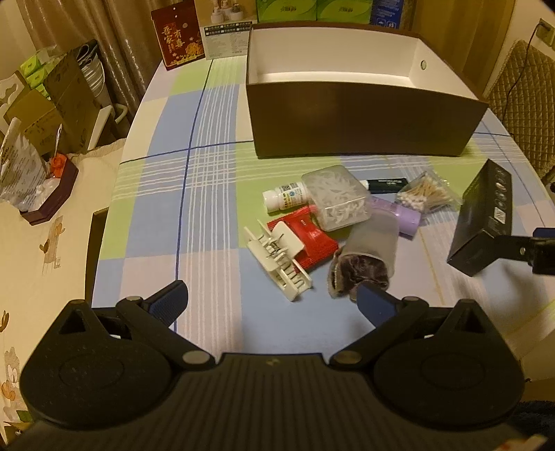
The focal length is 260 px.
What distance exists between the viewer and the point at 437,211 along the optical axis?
0.960 ft

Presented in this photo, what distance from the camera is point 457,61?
65.0 cm

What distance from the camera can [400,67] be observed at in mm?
433

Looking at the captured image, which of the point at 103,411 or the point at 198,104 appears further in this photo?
the point at 198,104

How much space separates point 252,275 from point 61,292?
2.131 feet

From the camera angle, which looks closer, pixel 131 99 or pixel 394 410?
pixel 394 410

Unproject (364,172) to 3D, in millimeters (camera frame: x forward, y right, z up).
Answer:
(333, 126, 65)

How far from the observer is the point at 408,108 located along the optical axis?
268 millimetres

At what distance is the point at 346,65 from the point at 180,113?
34.3cm

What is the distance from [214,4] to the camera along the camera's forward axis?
39.6 centimetres

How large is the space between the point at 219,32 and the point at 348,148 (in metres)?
0.41

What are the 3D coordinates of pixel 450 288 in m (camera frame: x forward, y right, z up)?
(0.238, 0.206, -0.078)

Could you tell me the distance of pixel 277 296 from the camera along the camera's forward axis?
25.4 cm

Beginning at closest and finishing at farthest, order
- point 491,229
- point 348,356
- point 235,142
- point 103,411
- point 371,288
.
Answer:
point 103,411 < point 348,356 < point 371,288 < point 491,229 < point 235,142

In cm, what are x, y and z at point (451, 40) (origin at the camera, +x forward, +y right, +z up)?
(57.2, 63.7, 64.0)

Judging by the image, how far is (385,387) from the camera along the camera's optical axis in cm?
4.6

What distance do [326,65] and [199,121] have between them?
0.915 feet

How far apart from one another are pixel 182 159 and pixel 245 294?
225 mm

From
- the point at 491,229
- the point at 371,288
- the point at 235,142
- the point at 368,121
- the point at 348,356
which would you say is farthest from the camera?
the point at 235,142

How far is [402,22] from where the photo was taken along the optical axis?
0.44 meters

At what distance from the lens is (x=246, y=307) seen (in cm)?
24.9

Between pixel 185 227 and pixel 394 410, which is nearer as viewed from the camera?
pixel 394 410

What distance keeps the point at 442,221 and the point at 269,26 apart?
16.92 inches
